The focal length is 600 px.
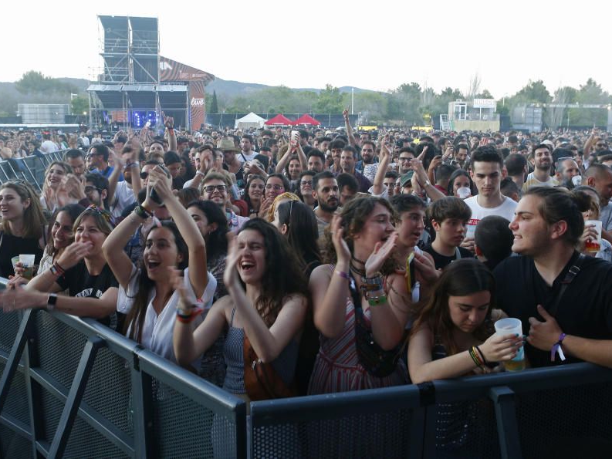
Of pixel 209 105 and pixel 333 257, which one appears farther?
pixel 209 105

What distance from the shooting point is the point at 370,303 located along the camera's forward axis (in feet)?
8.90

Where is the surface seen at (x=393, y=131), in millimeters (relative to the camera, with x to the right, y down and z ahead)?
(4496, -5010, 30870)

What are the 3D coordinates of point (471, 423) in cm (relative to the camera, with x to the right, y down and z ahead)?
(67, 78, 244)

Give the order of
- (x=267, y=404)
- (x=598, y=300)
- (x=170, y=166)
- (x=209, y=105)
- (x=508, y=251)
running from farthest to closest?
(x=209, y=105)
(x=170, y=166)
(x=508, y=251)
(x=598, y=300)
(x=267, y=404)

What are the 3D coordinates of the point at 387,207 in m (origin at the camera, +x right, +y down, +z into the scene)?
(0.46, -0.13, 3.41)

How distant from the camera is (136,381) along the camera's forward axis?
2652mm

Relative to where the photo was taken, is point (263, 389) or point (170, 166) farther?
point (170, 166)

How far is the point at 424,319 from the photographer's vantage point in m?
2.84

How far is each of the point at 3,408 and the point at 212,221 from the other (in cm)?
188

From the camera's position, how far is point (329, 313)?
278 cm

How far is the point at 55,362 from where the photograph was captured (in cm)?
347

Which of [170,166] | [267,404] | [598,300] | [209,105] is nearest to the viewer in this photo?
[267,404]

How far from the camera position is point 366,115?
235ft

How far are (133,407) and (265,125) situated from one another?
36.7m

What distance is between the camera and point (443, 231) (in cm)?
419

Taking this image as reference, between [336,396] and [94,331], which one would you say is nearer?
[336,396]

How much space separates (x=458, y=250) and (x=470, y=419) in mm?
1988

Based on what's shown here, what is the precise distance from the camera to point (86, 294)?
3795mm

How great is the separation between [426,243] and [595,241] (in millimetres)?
1275

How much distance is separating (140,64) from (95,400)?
65849mm

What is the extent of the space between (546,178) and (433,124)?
55.2 metres

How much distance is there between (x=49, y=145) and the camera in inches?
901
